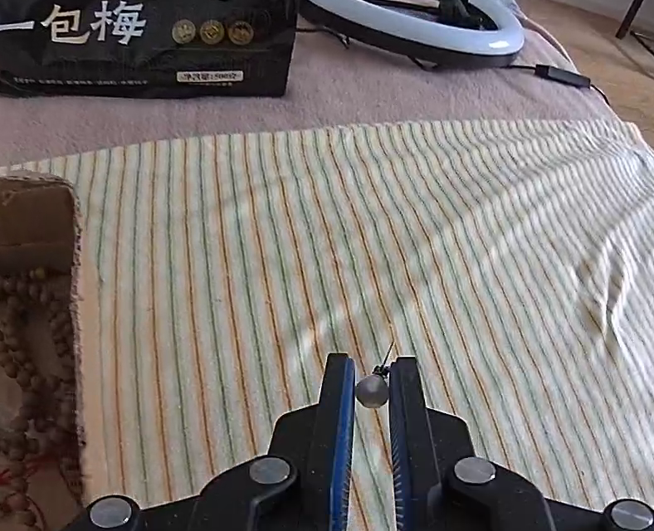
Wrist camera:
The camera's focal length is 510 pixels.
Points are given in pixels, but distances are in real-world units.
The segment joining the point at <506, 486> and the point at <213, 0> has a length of 33.1 centimeters.
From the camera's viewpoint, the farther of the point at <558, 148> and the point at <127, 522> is the point at <558, 148>.
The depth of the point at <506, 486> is 7.3 centimeters.
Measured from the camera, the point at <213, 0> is 30.4 centimeters away.
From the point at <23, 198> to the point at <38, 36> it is 18.0 centimeters.
